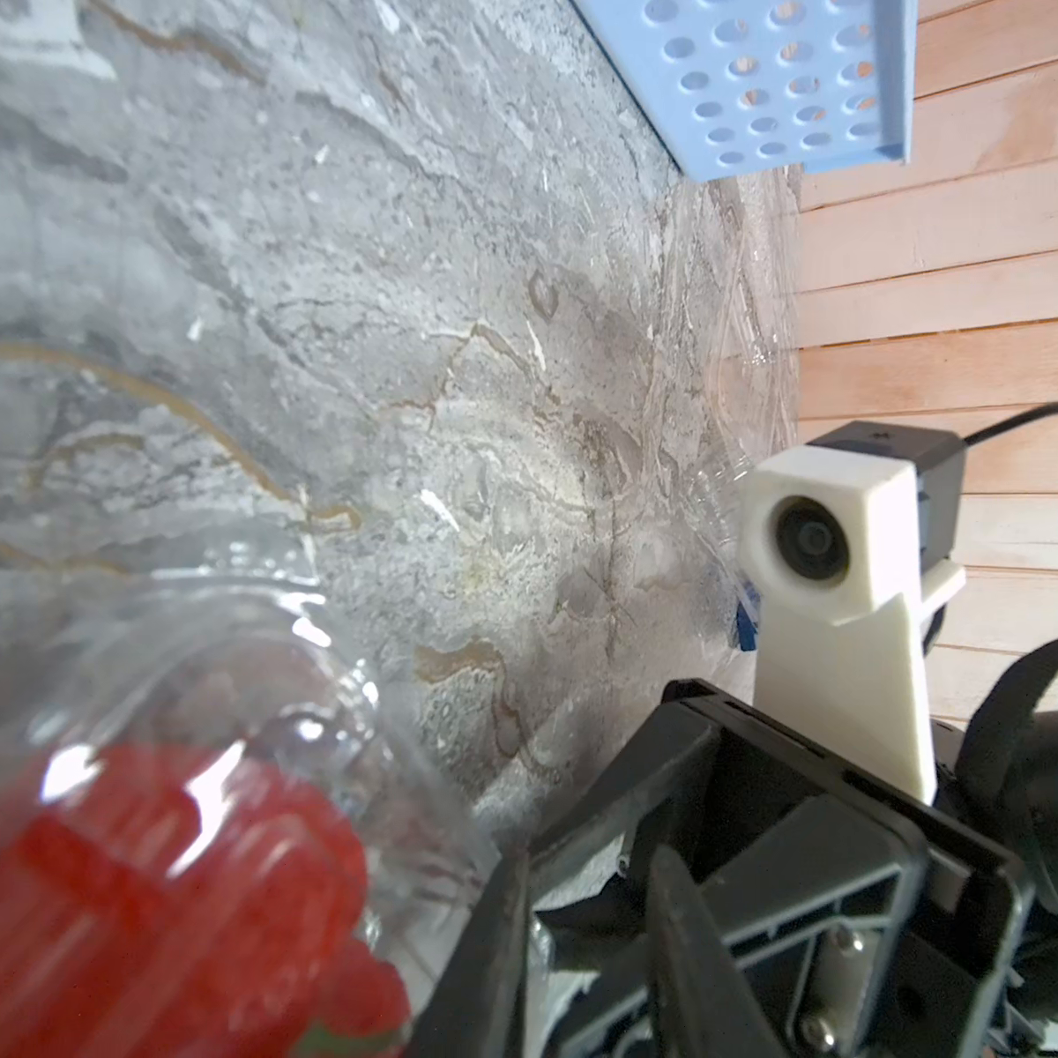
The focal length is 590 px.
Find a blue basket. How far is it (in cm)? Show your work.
Location: (763, 82)
Edge pixels: (631, 90), (912, 90)
Span in pixels = 912 - 631 = 281 px
Physical span ~ 8.4 cm
Distance from the camera = focal length * physical span / span in pixels = 590 * 8.4 / 281 = 17.6 cm
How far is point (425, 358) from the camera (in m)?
0.119
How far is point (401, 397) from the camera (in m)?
0.114
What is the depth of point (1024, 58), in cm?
46.9
